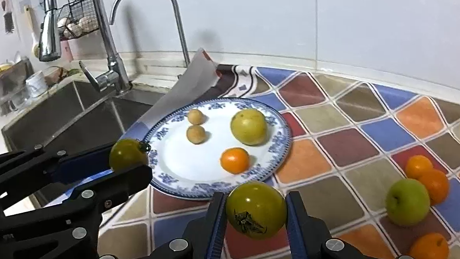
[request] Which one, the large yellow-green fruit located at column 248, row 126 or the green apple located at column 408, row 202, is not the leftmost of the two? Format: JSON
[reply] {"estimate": "the green apple"}
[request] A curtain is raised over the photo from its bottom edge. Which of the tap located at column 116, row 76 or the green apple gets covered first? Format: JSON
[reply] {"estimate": "the green apple"}
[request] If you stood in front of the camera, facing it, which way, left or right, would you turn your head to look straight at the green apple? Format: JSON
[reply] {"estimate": "left"}
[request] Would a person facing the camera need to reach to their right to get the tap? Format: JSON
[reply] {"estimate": "yes"}
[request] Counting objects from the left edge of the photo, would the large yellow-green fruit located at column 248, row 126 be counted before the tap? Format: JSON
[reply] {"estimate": "no"}
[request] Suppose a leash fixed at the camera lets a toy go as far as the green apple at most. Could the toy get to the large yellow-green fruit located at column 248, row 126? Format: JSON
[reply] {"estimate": "no"}
